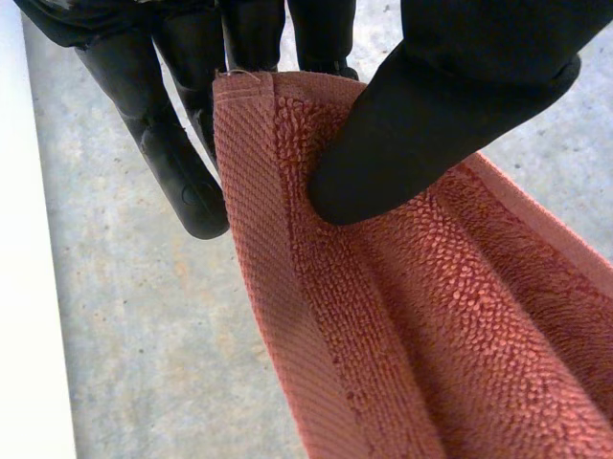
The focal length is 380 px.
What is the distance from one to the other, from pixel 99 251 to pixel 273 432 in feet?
1.49

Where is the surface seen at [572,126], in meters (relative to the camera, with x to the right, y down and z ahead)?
(0.586, -0.235, 0.825)

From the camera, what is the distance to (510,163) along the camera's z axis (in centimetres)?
79.0

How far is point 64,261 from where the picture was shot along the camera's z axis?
68.8 centimetres

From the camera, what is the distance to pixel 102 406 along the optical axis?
24.35 inches

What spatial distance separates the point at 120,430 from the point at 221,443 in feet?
0.55

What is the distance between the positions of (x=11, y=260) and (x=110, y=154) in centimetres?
28.1

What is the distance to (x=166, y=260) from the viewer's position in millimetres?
695

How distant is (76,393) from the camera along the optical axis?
0.62 m

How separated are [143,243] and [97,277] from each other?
10.0cm

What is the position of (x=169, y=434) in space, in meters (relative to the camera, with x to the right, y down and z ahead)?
(-0.226, 0.331, 0.610)

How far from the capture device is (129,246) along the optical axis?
70.1 centimetres

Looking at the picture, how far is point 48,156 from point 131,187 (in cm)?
18.8

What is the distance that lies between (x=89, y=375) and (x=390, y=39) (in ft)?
3.10

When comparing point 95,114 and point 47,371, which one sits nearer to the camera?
point 47,371

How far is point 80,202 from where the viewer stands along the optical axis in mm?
724

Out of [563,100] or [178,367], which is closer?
[178,367]

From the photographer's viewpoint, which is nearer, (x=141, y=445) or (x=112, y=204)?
(x=141, y=445)

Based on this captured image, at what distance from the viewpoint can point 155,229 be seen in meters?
0.71

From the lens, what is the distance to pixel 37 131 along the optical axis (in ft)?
2.50

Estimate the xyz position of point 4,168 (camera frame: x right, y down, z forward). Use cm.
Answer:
(-49.7, -10.5, 61.1)
